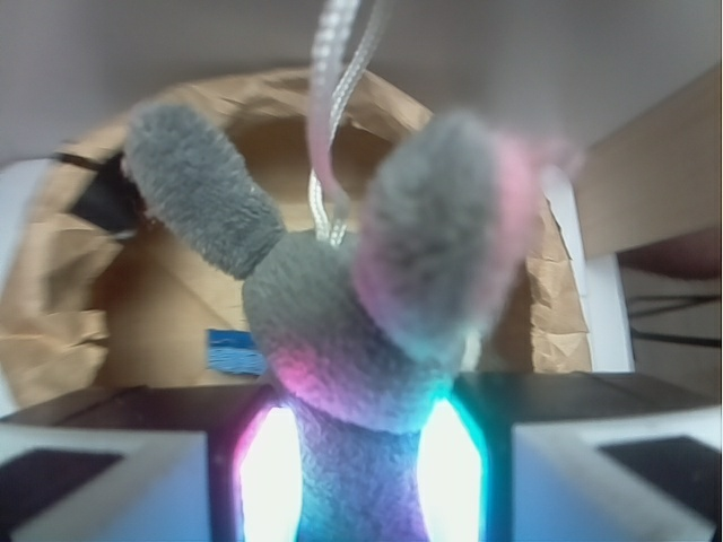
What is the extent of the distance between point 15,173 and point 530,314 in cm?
30.8

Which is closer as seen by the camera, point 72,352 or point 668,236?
point 72,352

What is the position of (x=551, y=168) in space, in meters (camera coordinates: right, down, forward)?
(0.157, -0.081, 0.274)

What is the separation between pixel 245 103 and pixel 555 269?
0.483 ft

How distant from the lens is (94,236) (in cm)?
13.6

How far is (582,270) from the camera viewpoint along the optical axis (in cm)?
27.3

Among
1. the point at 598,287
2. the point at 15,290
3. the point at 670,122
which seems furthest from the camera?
the point at 598,287

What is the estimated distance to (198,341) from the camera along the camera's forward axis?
21.1 cm

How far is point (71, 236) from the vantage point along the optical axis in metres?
0.133

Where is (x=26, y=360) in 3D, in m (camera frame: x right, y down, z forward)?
(-0.120, 0.032, 0.131)

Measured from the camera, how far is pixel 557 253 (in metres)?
0.149

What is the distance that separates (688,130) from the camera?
17.9 cm

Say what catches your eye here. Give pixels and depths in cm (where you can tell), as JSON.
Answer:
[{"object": "brown paper bowl", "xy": [67, 306], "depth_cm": 13.8}, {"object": "gray animal", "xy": [362, 372]}, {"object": "blue sponge", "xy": [235, 351]}]

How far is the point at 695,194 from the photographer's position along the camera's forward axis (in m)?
0.179

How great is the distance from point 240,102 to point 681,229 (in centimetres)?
23.7

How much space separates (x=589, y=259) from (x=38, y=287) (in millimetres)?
322

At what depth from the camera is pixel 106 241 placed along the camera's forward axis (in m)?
0.139

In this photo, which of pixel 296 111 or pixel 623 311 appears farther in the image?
pixel 623 311
